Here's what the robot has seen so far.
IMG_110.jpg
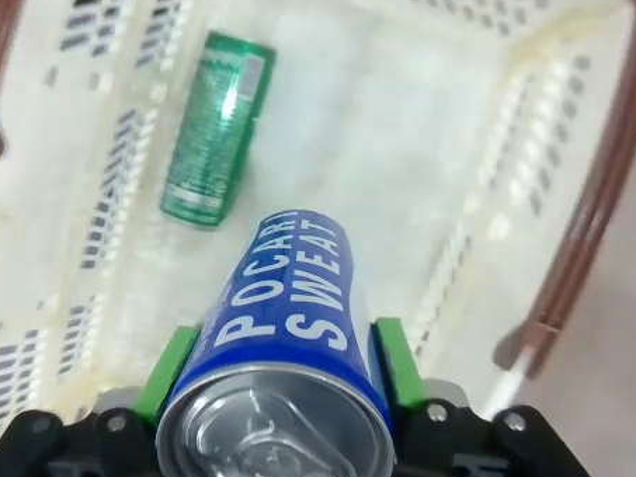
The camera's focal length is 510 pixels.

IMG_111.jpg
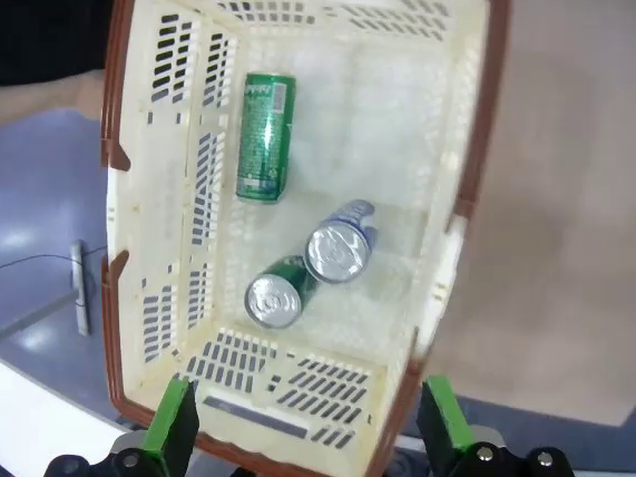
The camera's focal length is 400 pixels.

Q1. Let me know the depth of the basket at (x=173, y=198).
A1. 14.3 inches

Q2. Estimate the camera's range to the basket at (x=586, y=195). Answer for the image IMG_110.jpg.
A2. 5.5 inches

